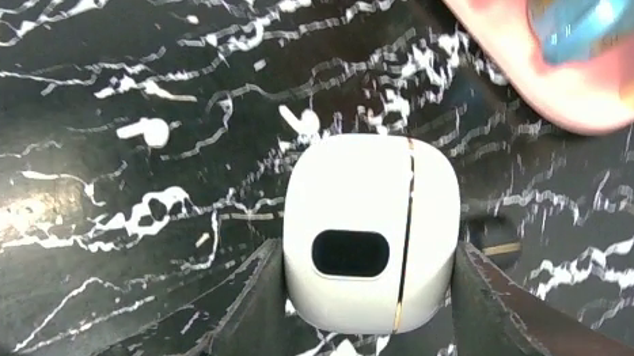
[request] What's the range from the camera to the white pill-shaped charging case, in cm? Roughly is fine. Just the number.
[reply] 13
[request] Can the hand, opened 2 centimetres, get around the white pill-shaped charging case?
[reply] No
